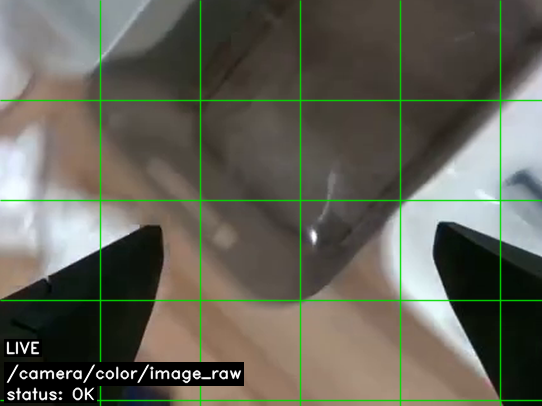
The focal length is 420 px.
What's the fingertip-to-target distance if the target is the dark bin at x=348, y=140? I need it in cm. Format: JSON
{"answer_cm": 13.2}
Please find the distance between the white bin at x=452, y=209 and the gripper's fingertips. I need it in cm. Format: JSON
{"answer_cm": 12.9}
